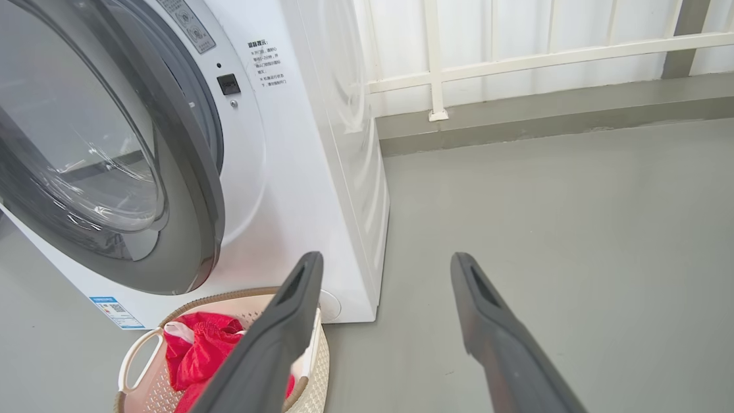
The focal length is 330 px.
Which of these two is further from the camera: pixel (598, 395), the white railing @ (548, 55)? The white railing @ (548, 55).
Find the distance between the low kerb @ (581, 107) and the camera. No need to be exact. ~1072 mm.
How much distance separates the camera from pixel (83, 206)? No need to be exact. ~494 mm.
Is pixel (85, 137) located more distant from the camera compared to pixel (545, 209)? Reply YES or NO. NO.
